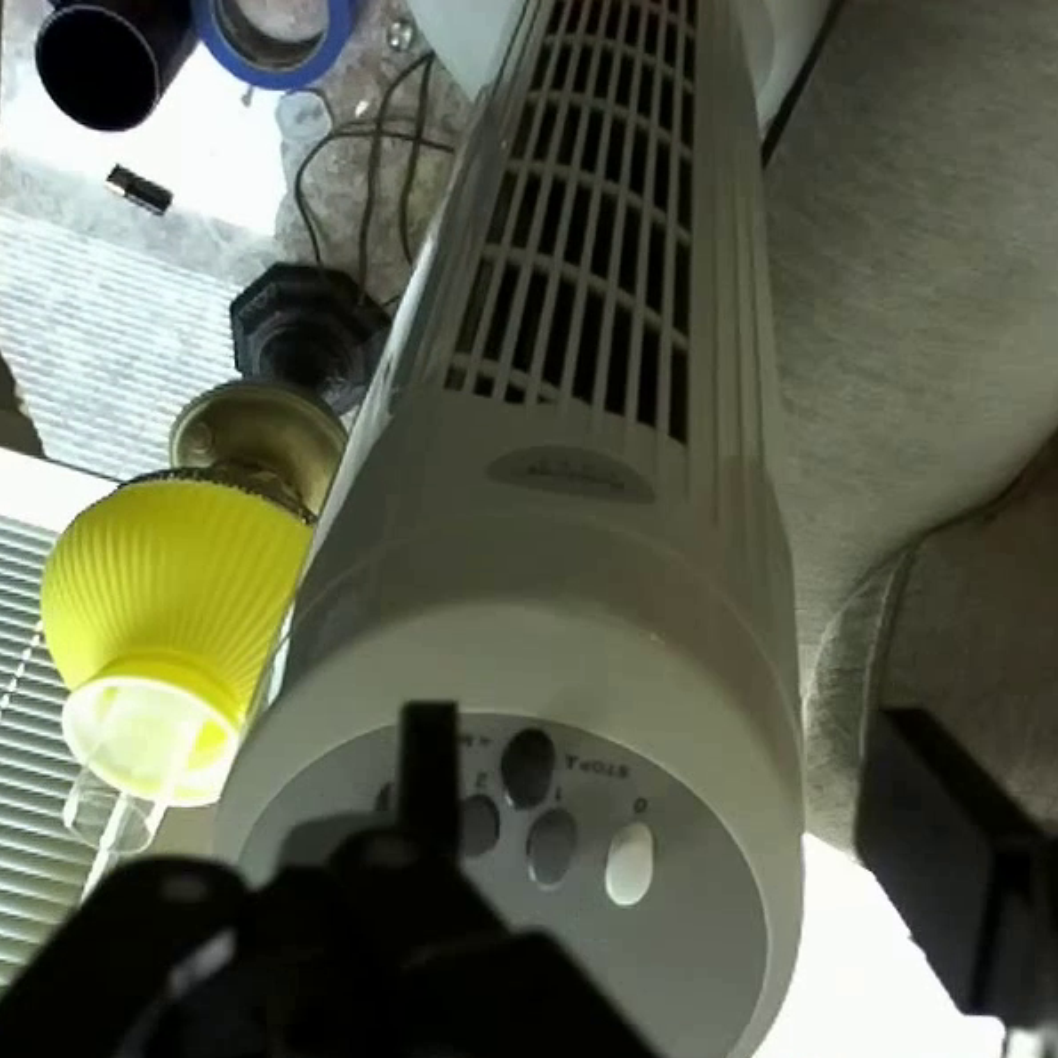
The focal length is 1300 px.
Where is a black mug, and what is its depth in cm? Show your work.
Location: (104, 100)
Edges: (36, 65), (182, 65)
Span in pixels = 182 − 36 = 146 px
Real span ≈ 9.3 cm
Distance = focal length × real span / span in pixels = 1300 × 9.3 / 146 = 82.8 cm
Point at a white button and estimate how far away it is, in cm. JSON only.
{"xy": [633, 841], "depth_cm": 28.9}
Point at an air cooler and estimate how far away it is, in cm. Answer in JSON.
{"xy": [546, 571], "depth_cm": 28.1}
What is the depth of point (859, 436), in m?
0.88
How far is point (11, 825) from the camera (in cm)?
106.3
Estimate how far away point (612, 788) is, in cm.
28.8
